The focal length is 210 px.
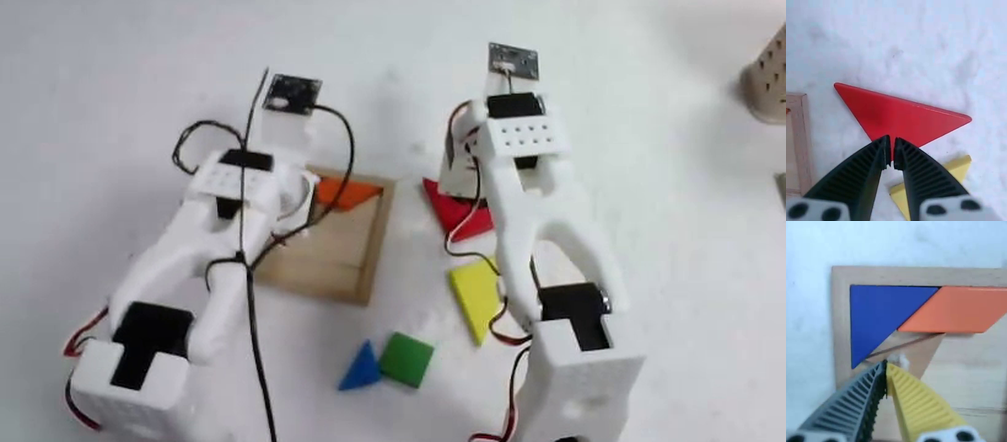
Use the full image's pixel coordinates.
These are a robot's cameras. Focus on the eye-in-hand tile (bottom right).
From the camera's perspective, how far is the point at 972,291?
0.350ft

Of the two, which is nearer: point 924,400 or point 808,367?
point 924,400

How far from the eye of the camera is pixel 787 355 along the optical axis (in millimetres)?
124

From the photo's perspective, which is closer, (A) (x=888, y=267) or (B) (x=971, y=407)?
(A) (x=888, y=267)

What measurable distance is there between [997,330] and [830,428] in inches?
3.87

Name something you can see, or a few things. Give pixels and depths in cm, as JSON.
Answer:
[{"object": "wooden tray", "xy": [840, 323], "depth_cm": 11.1}]

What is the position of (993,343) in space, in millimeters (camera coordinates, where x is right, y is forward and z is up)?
(56, 120, -7)

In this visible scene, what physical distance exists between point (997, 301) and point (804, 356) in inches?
4.40

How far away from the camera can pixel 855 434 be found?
0.08 meters

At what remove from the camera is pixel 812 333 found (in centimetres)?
12.1

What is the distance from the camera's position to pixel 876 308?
109 mm

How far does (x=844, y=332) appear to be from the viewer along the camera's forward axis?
0.368 feet

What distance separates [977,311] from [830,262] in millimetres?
83

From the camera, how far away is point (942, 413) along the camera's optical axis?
0.09m

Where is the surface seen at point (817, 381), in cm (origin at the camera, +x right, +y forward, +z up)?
(-4.8, 12.7, -3.0)

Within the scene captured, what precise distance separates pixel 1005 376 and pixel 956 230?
87mm

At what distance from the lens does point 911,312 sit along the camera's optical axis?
0.11 m
